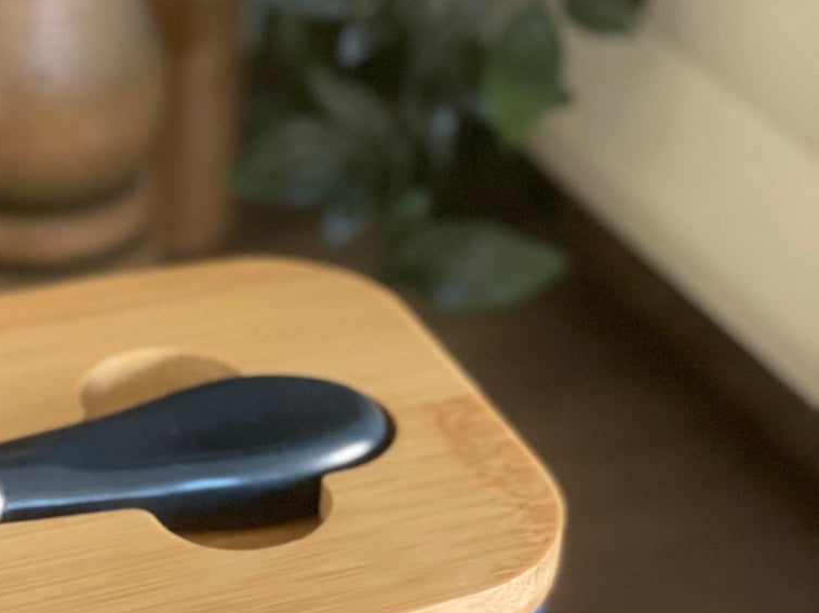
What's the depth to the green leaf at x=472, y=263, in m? 0.652
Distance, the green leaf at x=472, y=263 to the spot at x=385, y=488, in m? 0.145
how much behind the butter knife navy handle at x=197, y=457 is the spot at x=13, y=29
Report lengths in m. 0.098
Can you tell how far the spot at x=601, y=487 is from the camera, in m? 0.641
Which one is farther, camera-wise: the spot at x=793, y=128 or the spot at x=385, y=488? spot at x=793, y=128
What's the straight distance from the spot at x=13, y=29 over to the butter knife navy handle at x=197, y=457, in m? 0.126
